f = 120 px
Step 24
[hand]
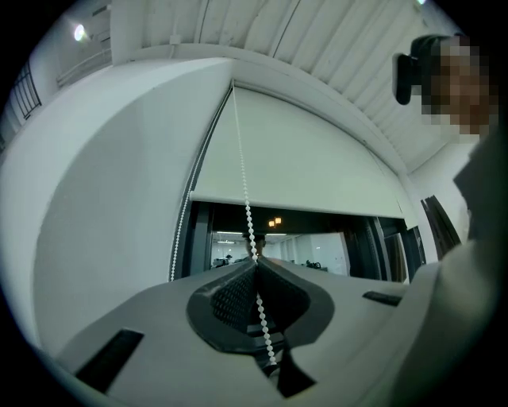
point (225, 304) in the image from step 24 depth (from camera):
0.058 meters.
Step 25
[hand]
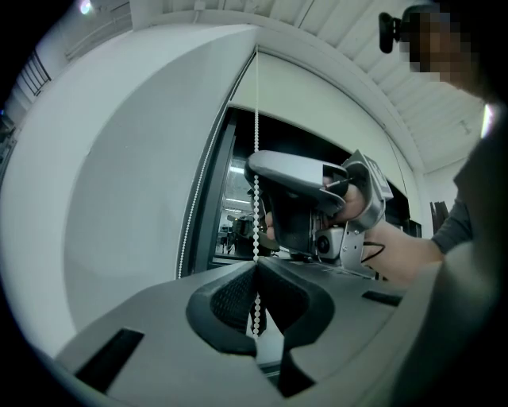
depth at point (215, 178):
0.323 meters.
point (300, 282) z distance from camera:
0.062 meters.
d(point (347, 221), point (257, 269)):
0.104 meters.
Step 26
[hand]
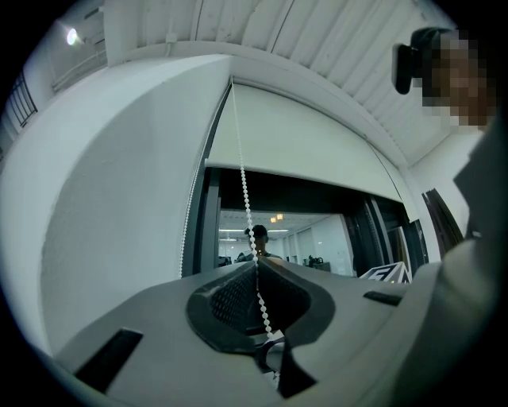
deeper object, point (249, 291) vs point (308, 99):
Point (308, 99).
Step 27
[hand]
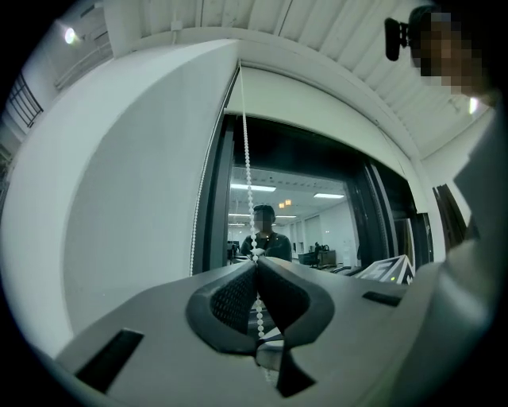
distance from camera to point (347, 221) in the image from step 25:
0.106 meters.
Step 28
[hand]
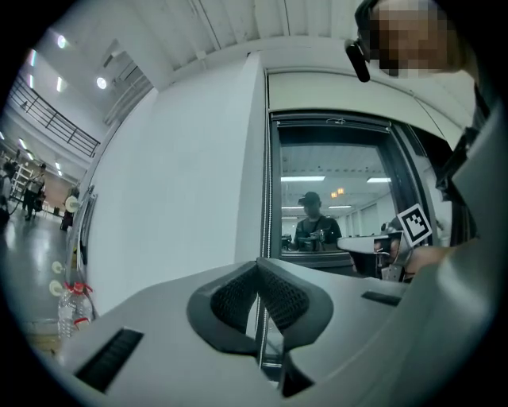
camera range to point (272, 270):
0.081 meters.
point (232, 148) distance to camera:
0.268 meters.
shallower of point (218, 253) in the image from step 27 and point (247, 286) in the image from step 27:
Point (247, 286) in the image from step 27.
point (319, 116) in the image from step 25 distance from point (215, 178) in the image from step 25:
0.498 meters.
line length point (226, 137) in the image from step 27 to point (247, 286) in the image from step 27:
0.430 meters.
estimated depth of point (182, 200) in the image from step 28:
0.254 meters.
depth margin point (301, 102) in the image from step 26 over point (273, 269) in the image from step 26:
0.665 meters.
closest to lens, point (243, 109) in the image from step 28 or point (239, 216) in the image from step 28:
Point (239, 216) in the image from step 28.
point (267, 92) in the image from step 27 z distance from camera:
0.444 meters.
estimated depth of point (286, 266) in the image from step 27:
0.084 meters.
